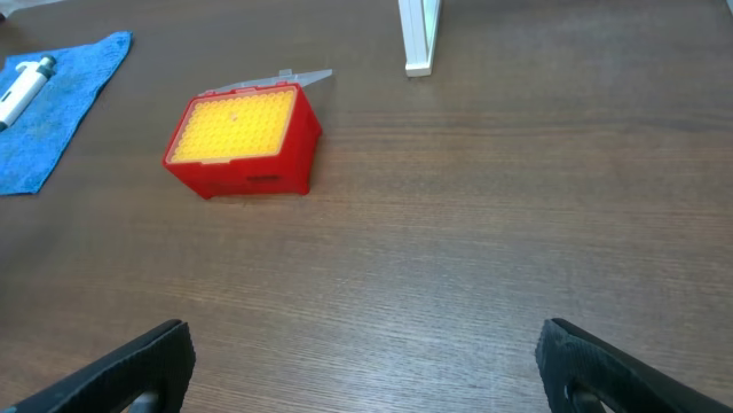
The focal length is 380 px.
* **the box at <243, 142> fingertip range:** 26.2 cm
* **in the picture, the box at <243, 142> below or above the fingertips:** above
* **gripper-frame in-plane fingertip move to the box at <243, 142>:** left: 10.9 cm, down: 2.9 cm
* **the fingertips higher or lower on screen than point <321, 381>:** higher
